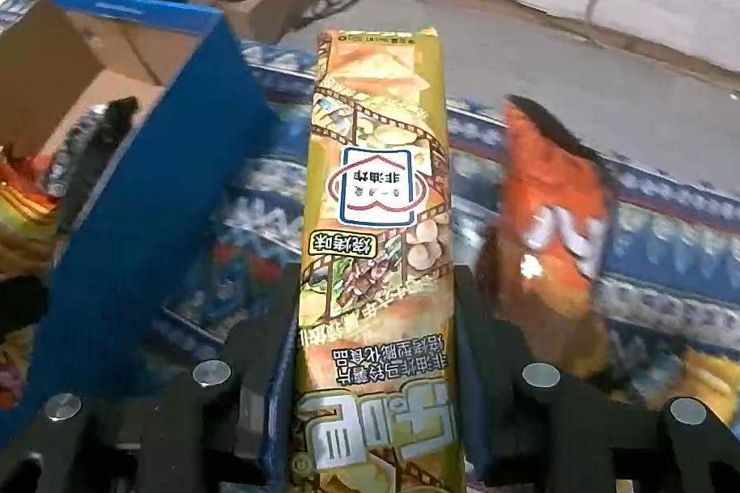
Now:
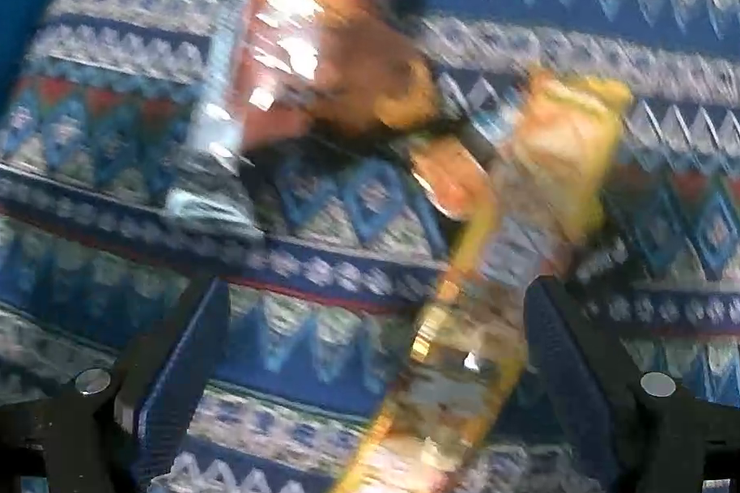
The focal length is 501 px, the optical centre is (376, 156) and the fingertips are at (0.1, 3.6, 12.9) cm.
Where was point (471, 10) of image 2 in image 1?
[638, 275]
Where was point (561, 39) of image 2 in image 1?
[697, 305]
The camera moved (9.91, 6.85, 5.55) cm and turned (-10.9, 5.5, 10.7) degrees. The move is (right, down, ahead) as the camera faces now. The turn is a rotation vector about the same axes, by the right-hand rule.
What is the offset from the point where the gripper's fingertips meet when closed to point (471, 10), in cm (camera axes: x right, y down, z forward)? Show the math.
Same point in image 1: (638, 275)
Lens distortion: too large to triangulate
Depth: about 25.8 cm
Right of the camera: about 5.1 cm
Down from the camera: about -7.8 cm
From the fingertips = (right, down, depth) - fingertips = (5.1, -7.8, 25.8) - (0.1, 3.6, 12.9) = (5.0, -11.4, 12.9) cm
If I closed now, would that point be between the fingertips? no
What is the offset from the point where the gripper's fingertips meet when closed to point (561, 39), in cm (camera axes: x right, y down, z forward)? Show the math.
Same point in image 1: (697, 305)
Lens distortion: too large to triangulate
Depth: about 25.0 cm
Right of the camera: about 9.9 cm
Down from the camera: about -6.3 cm
From the fingertips = (right, down, depth) - fingertips = (9.9, -6.3, 25.0) - (0.1, 3.6, 12.9) = (9.8, -9.9, 12.1) cm
If I closed now, would that point be between the fingertips? no
